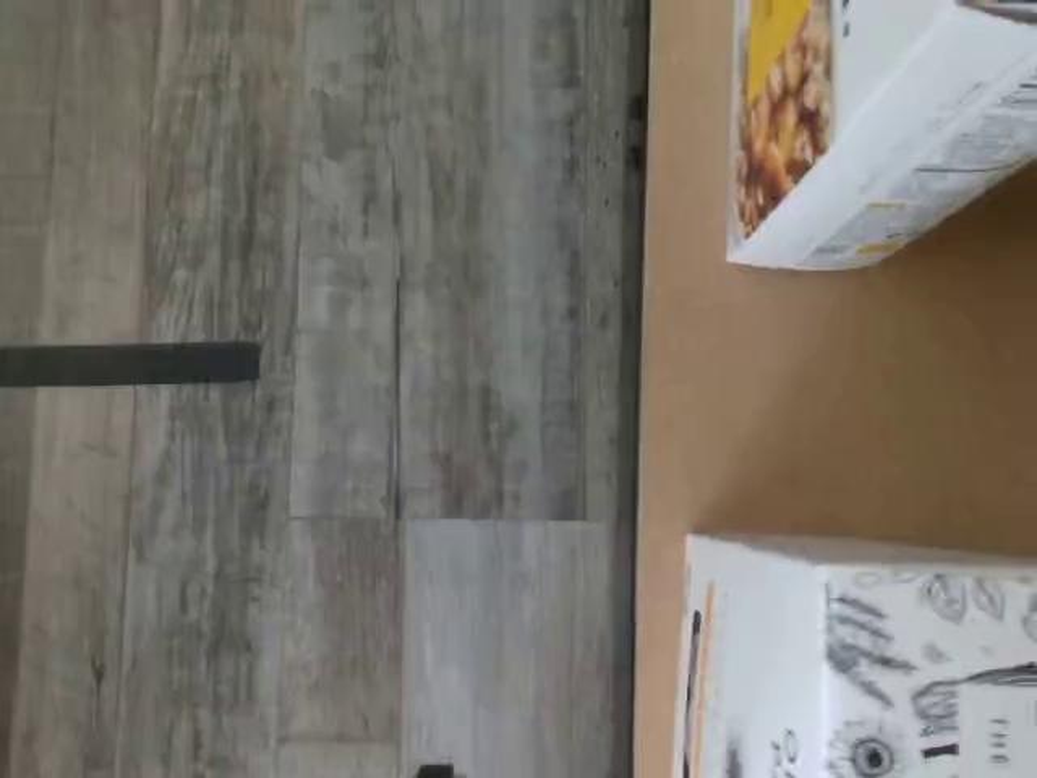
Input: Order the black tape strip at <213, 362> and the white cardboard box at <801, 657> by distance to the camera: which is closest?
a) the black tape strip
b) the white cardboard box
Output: b) the white cardboard box
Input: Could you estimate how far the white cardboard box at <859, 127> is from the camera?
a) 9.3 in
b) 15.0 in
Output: a) 9.3 in
